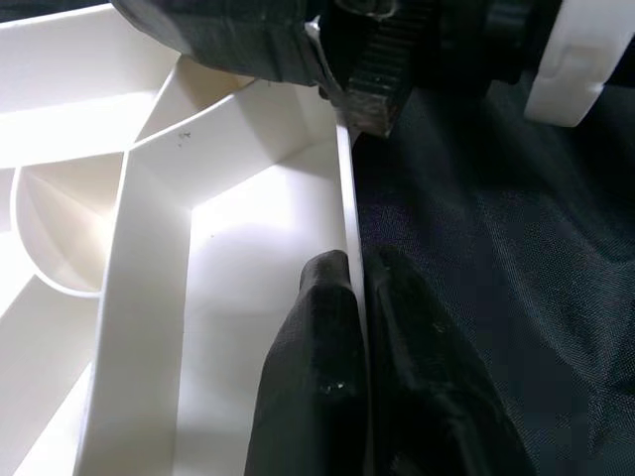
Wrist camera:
Work out how far the spot at pixel (266,164) is from the camera's viewpoint. Answer: I'd say 150 millimetres.
What depth would a depth sensor at the camera report for the spot at pixel (339,140)? Answer: Close to 97 millimetres.
Is the spot at pixel (484,82) in excess of 60 millimetres from the lens? Answer: yes
Which is the far one, the spot at pixel (96,207) or the spot at pixel (48,392)? Answer: That would be the spot at pixel (96,207).
What depth would a depth sensor at the camera report for the spot at pixel (156,158)? Answer: 130 millimetres or so.
the camera and the spot at pixel (377,115) more than 200 millimetres apart? Answer: no
